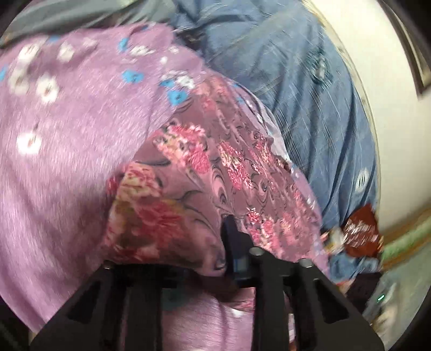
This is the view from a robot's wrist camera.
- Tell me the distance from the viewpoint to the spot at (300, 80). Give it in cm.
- 36.2 cm
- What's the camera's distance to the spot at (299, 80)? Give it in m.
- 0.363 m
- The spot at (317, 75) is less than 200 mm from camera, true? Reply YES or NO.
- NO
